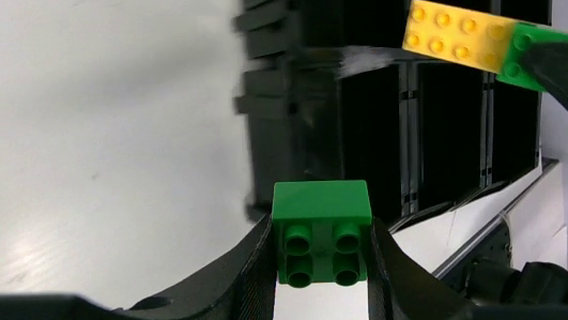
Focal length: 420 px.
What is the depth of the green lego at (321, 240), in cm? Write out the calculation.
Actual span ≈ 3.4 cm
Opposite edges: (320, 181), (323, 281)
Apparent span = √((323 − 320)² + (281 − 181)²) = 100 px
Distance = focal length × actual span / apparent span = 420 × 3.4 / 100 = 14.3 cm
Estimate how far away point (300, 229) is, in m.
0.13
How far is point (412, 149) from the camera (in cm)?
36.0
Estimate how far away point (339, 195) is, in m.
0.14
